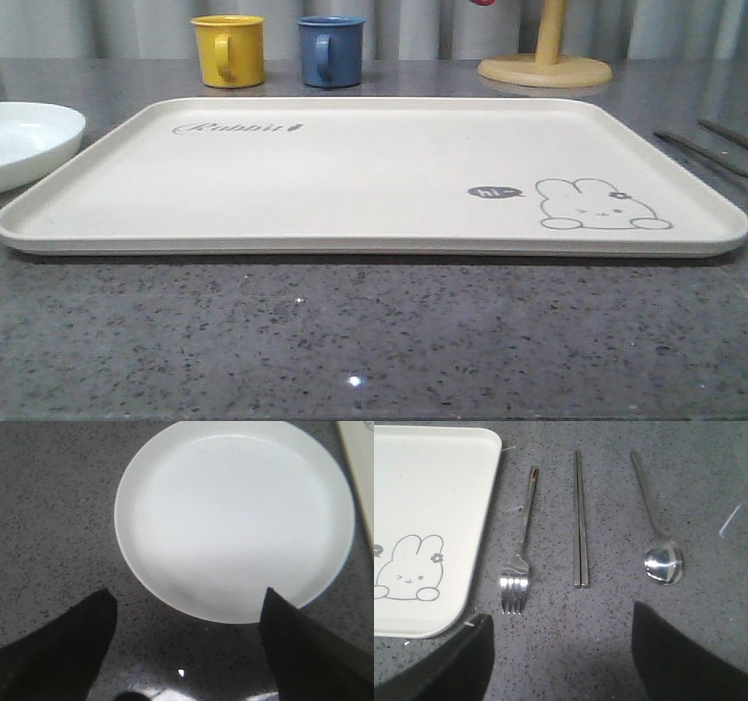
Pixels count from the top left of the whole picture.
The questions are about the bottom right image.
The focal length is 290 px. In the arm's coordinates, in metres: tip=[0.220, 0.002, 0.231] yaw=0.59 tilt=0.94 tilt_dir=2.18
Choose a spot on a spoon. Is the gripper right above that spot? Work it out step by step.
Spoon: pixel (657, 532)
Where the gripper would land: (572, 685)
Gap right in the picture ~ 0.092 m
Gap up in the picture ~ 0.142 m
Picture right, in the arm's axes = (cos(yaw), sin(yaw)) = (cos(0.59), sin(0.59)) = (0.831, 0.556)
Picture up, in the arm's axes = (-sin(yaw), cos(yaw)) = (-0.556, 0.831)
Move = gap right * picture right + gap up * picture up = 0.092 * (0.831, 0.556) + 0.142 * (-0.556, 0.831) = (-0.003, 0.169) m
Goal = tip + move = (0.220, 0.002) + (-0.003, 0.169) = (0.217, 0.171) m
Length of the move = sqrt((-0.003)**2 + 0.169**2) = 0.169 m
Lined up (within 0.02 m)? 0.169 >= 0.02, so no
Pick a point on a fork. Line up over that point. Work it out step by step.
Fork: pixel (518, 554)
Where the gripper would land: (572, 685)
Gap right in the picture ~ -0.048 m
Gap up in the picture ~ 0.117 m
Picture right, in the arm's axes = (cos(yaw), sin(yaw)) = (cos(0.59), sin(0.59)) = (0.831, 0.556)
Picture up, in the arm's axes = (-sin(yaw), cos(yaw)) = (-0.556, 0.831)
Move = gap right * picture right + gap up * picture up = -0.048 * (0.831, 0.556) + 0.117 * (-0.556, 0.831) = (-0.105, 0.071) m
Goal = tip + move = (0.220, 0.002) + (-0.105, 0.071) = (0.115, 0.073) m
Length of the move = sqrt((-0.105)**2 + 0.071**2) = 0.127 m
Lined up before the move (within 0.02 m)? 0.127 >= 0.02, so no
